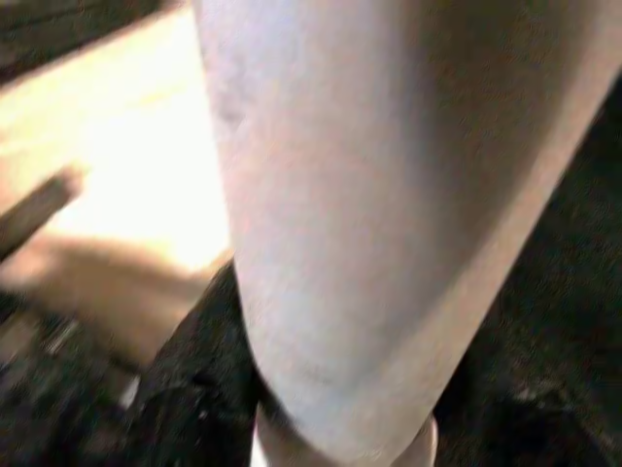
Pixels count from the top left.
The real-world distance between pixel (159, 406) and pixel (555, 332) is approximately 21 centimeters.
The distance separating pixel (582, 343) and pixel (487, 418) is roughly 17 centimeters.
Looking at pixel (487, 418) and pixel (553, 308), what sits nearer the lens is pixel (487, 418).
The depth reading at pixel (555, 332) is 20 centimeters.
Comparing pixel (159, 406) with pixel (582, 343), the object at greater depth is pixel (582, 343).
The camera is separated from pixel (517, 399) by 6 centimeters.
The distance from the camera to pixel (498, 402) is 6 centimeters.
